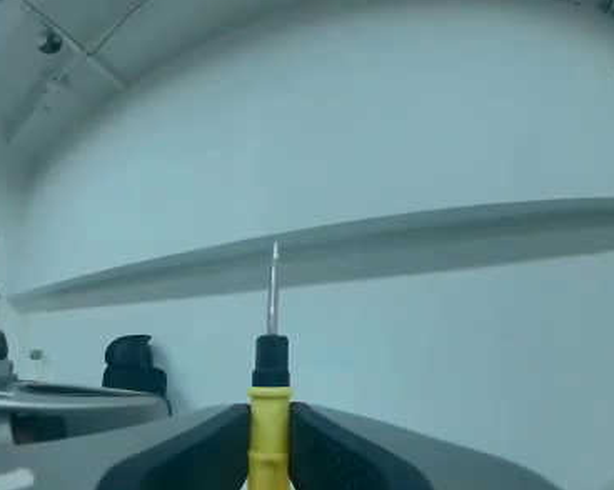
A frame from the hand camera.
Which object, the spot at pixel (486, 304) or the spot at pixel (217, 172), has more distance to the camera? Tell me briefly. The spot at pixel (217, 172) is deeper.
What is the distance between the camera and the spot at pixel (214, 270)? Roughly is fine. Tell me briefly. Close to 101 centimetres.
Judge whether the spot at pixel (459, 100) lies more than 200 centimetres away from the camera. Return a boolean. false
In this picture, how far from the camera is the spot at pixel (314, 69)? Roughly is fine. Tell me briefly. 106 centimetres from the camera.
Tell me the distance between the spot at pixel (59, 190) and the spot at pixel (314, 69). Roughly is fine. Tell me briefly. approx 200 centimetres
